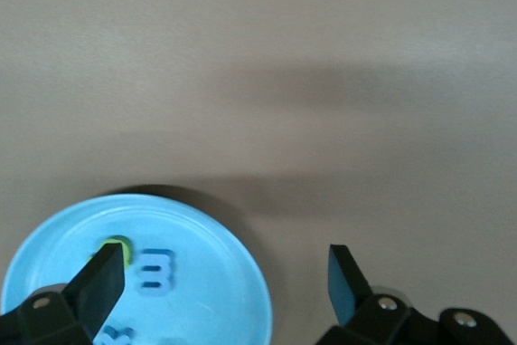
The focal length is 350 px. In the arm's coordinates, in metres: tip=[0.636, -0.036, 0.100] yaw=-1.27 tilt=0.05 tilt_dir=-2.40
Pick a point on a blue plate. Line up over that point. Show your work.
Blue plate: pixel (195, 290)
Spot straight below the gripper: (231, 193)
Offset right in the picture: about -0.030 m
Offset up in the picture: about -0.079 m
Picture right, in the arm's axes = (cos(yaw), sin(yaw)) = (cos(-1.27), sin(-1.27)) = (0.296, -0.955)
Picture up, in the arm's axes = (-sin(yaw), cos(yaw)) = (0.955, 0.296)
Move = offset right * picture right + offset up * picture up = -0.030 * (0.296, -0.955) + (-0.079) * (0.955, 0.296) = (-0.084, 0.005) m
New position = tip + move = (0.636, -0.036) + (-0.084, 0.005) = (0.552, -0.031) m
Distance to move = sqrt((-0.084)^2 + 0.005^2) = 0.084 m
Lined up to begin with (within 0.02 m)? 0.084 >= 0.02, so no
